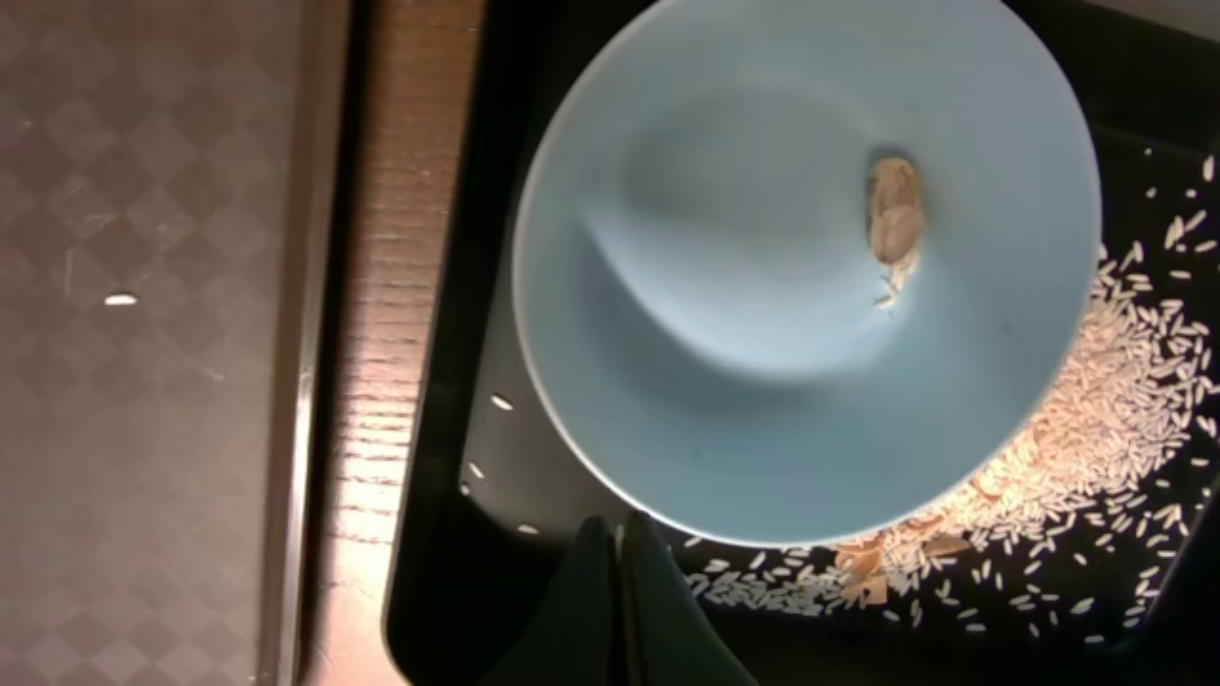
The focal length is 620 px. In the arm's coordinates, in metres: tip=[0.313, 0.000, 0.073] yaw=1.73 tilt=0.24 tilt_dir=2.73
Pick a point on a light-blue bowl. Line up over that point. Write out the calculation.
Light-blue bowl: pixel (776, 410)
Going straight down, the gripper lands at: (582, 468)
Gap right in the picture ≈ 0.058 m
Gap up in the picture ≈ -0.002 m
Picture right, in the arm's axes = (cos(yaw), sin(yaw)) = (cos(1.73), sin(1.73)) = (-0.159, 0.987)
Picture up, in the arm's axes = (-sin(yaw), cos(yaw)) = (-0.987, -0.159)
Move = gap right * picture right + gap up * picture up = 0.058 * (-0.159, 0.987) + (-0.002) * (-0.987, -0.159) = (-0.007, 0.058) m
Target = tip + move = (0.313, 0.000) + (-0.007, 0.058) = (0.306, 0.058) m
Distance to move = sqrt((-0.007)^2 + 0.058^2) = 0.058 m
Lined up already (within 0.02 m)? 0.058 >= 0.02, so no
